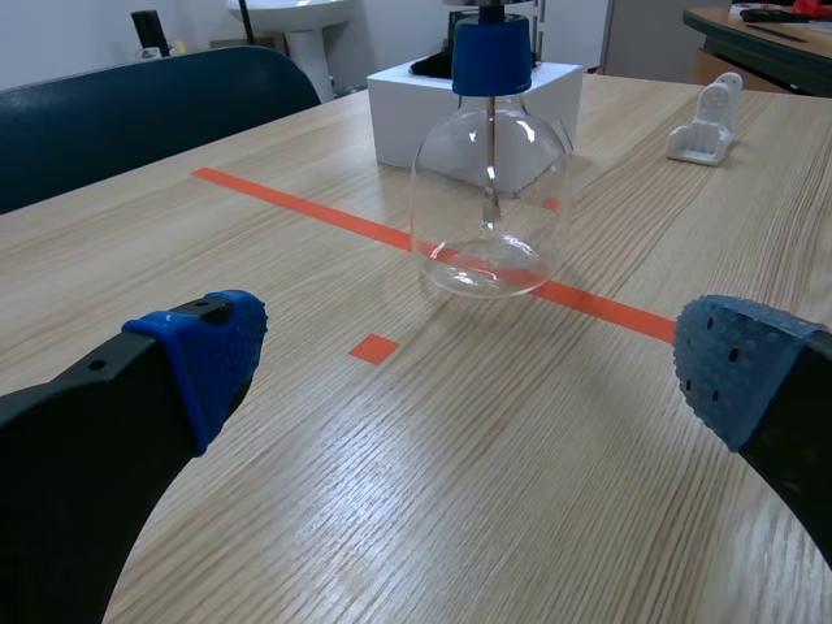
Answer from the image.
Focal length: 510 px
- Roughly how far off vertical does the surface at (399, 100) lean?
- 2°
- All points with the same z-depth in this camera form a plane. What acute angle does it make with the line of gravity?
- 36°
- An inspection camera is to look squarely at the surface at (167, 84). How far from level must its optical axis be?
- 35°
